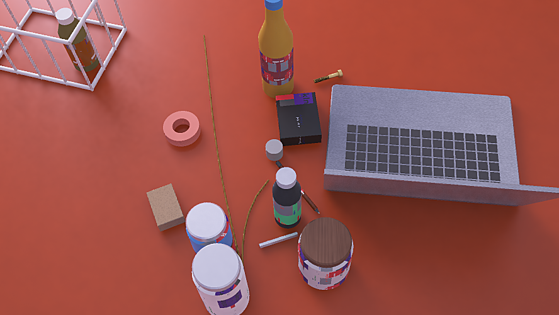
Of the spot at pixel (x=230, y=0) and the bottle @ (x=276, y=51), which lies nearer to the camera?
Out of the spot at pixel (x=230, y=0) and the bottle @ (x=276, y=51), closest to the camera is the bottle @ (x=276, y=51).
Straight-line distance, the spot at pixel (x=313, y=140) to the spot at pixel (x=244, y=280)?
The direct distance between the spot at pixel (x=313, y=140) and the spot at pixel (x=244, y=280) works out to 31.8 cm.
what is distance of the spot at pixel (x=193, y=140) to the camera
The z-distance from the camera to the spot at pixel (x=193, y=140) is 107.4 cm.
Tell me how far into the scene the spot at pixel (x=289, y=179) sits, measured from the camera.
The camera is separated from the spot at pixel (x=289, y=179) by 87.3 cm.
Which is at a greater distance from the camera, the spot at pixel (x=313, y=140) or the spot at pixel (x=244, y=280)?
Between the spot at pixel (x=313, y=140) and the spot at pixel (x=244, y=280), the more distant from the lens is the spot at pixel (x=313, y=140).
How far does the camera sit from the spot at pixel (x=291, y=142)?
The camera is separated from the spot at pixel (x=291, y=142) by 105.8 cm.
Work out how far the spot at pixel (x=459, y=145) is from the camera's viewpoint.
The picture puts the spot at pixel (x=459, y=145) at a depth of 104.2 cm.
